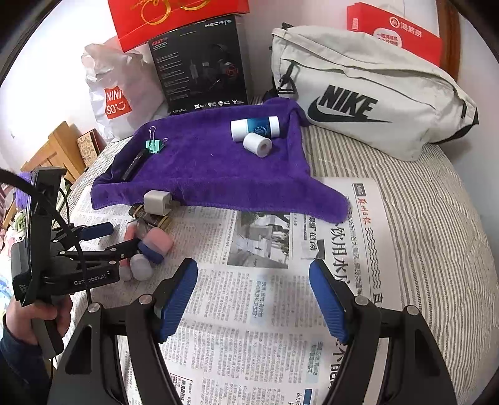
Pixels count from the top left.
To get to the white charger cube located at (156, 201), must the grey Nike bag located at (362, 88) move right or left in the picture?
left
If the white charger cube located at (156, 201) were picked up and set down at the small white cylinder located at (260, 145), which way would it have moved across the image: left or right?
right
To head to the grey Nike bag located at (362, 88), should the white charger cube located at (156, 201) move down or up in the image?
up
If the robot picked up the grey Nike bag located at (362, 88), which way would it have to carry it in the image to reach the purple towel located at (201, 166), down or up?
down
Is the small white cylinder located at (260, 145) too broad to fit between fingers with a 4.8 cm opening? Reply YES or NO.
NO
